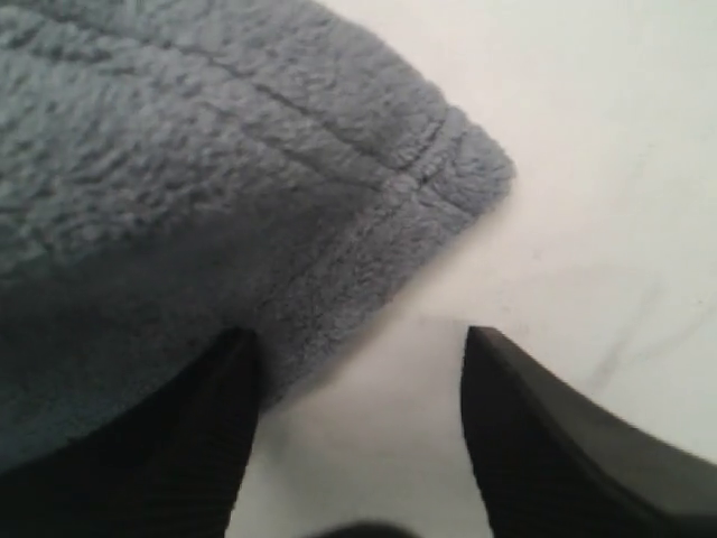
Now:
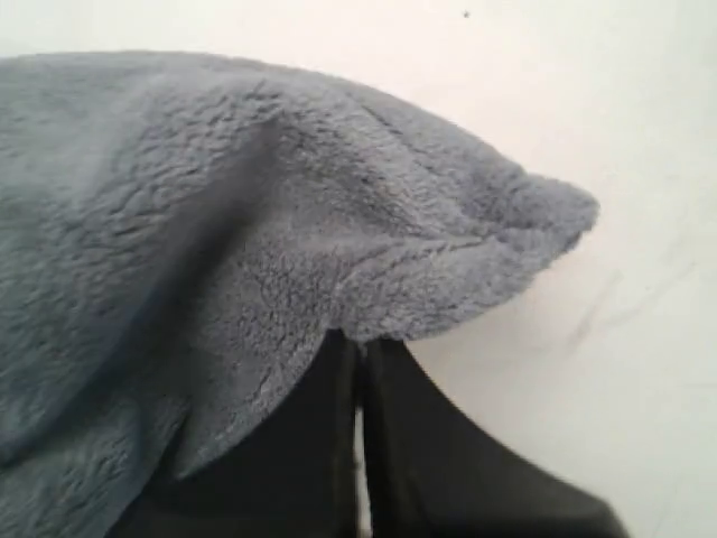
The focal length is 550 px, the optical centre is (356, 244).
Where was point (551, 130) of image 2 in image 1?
[557, 75]
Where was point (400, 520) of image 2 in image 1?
on the gripper
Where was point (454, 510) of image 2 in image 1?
on the gripper
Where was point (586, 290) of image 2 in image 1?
[609, 319]
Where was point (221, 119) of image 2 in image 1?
out of view
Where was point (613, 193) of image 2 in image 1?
[652, 171]
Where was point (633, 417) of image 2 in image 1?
hidden
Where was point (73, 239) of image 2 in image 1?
out of view
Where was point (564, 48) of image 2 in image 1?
out of view
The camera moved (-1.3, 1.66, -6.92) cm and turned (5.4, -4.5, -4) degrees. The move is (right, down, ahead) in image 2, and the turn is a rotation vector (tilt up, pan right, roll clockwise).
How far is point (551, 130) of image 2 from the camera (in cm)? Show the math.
Match in image 1: (557, 75)
Lens distortion: small
Without the rotation = (557, 75) rotated by (-5.4, 4.5, 4) degrees = (612, 142)
Shift in x = 612 - 551 = 61 px
Pixels from centre = 612 - 356 = 256 px
Depth = (focal length × move right - pixels from centre × move ahead) / shift = (550 × (-1.3) - 256 × (-6.92)) / 61 = (-715 - (-1771.52)) / 61 = 1056.52 / 61 = 17.3 cm
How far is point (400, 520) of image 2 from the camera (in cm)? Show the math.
Match in image 1: it moves with the camera, so can't triangulate
Estimated depth ≈ 5.3 cm
